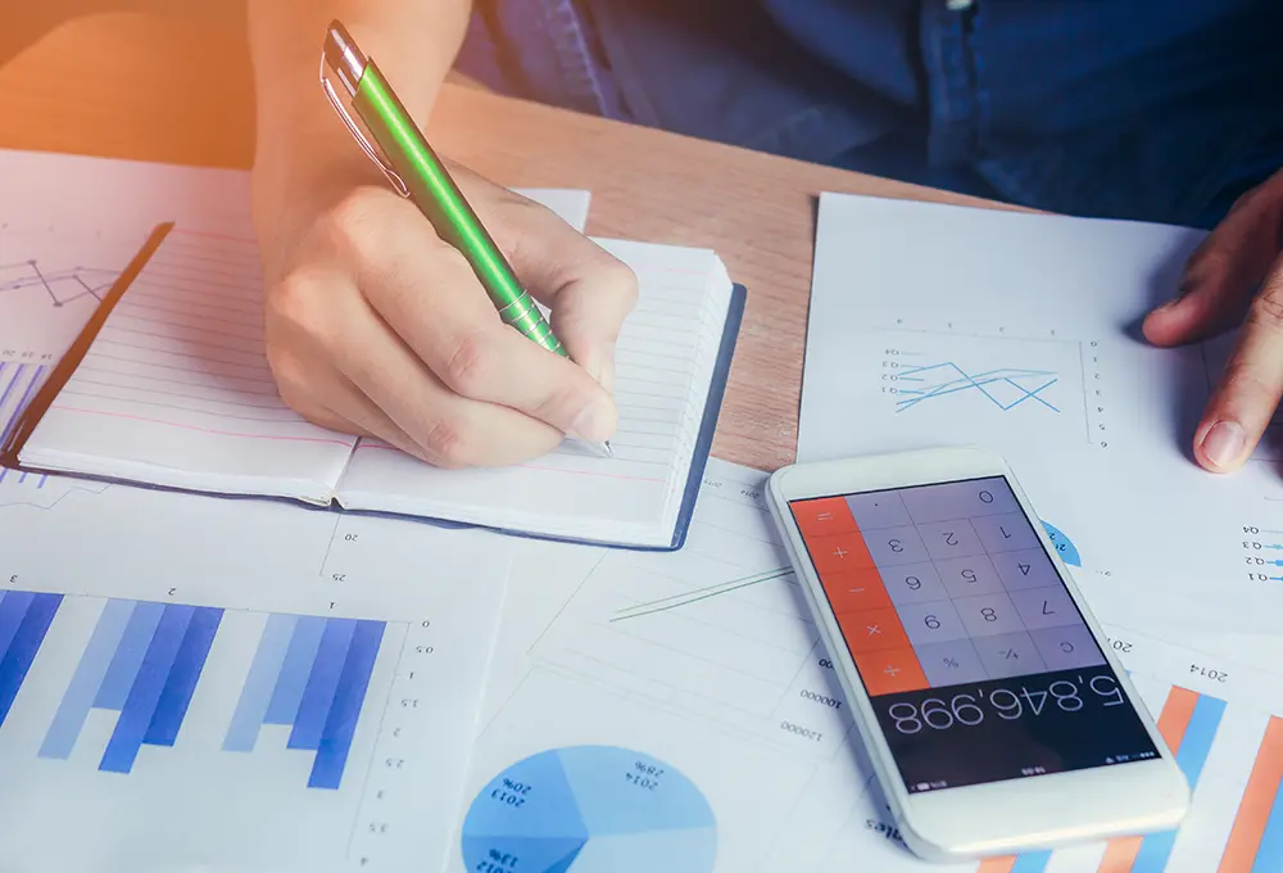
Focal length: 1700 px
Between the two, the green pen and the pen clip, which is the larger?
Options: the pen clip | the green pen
the green pen
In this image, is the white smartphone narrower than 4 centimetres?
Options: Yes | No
No
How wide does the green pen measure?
1.2 centimetres
